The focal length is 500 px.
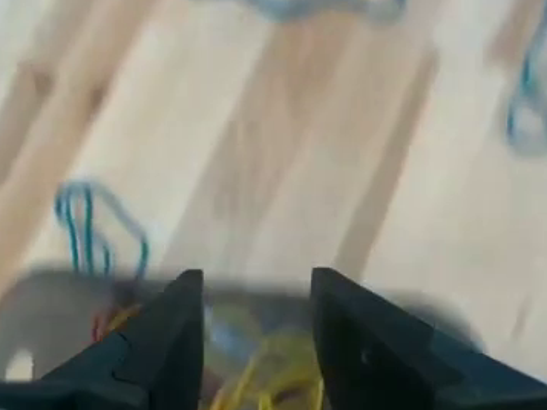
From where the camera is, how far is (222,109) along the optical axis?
303mm

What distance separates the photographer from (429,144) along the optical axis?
27.5 cm

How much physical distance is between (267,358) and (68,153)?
0.18 m

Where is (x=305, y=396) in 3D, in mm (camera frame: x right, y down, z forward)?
(16, 97, 252)

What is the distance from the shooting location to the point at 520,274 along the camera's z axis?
0.823 ft

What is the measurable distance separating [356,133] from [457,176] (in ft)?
0.19

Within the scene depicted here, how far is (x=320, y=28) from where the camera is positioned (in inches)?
11.98

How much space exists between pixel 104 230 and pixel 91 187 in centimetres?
3.1

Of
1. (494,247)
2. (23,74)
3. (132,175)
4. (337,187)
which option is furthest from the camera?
(23,74)

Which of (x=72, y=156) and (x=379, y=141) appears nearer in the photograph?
(x=379, y=141)

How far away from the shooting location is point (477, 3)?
0.29m

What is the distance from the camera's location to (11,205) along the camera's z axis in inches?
12.36

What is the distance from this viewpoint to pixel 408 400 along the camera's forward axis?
67mm

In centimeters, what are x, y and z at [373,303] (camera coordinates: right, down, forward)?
(1.7, 1.7, 8.9)

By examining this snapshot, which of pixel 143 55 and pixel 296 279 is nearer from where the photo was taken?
pixel 296 279

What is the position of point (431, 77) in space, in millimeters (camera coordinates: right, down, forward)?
(86, -70, 284)

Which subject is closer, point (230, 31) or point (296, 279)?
point (296, 279)

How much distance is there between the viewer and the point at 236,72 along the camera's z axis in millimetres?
307

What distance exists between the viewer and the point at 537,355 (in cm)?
24.1

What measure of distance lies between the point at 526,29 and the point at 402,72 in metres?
0.07

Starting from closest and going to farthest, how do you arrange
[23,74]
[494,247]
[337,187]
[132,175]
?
[494,247]
[337,187]
[132,175]
[23,74]

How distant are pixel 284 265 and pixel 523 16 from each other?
7.36 inches

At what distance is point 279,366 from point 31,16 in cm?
30.6
